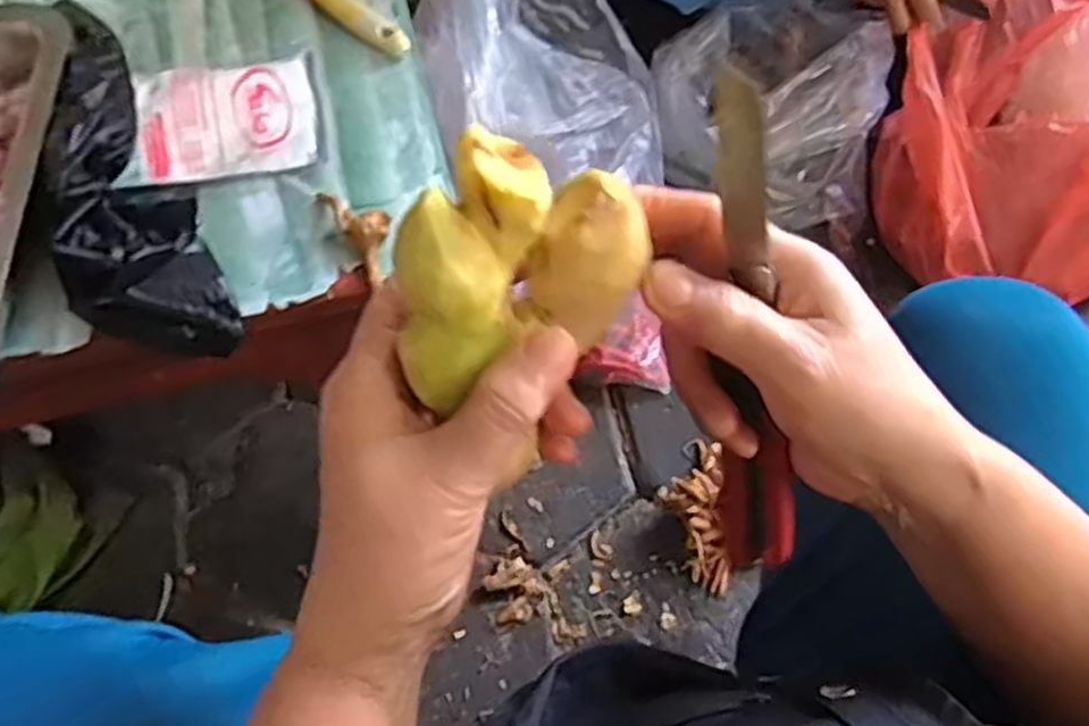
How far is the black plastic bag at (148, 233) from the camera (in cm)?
47.7
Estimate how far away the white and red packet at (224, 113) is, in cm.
52.2
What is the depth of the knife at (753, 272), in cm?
31.8
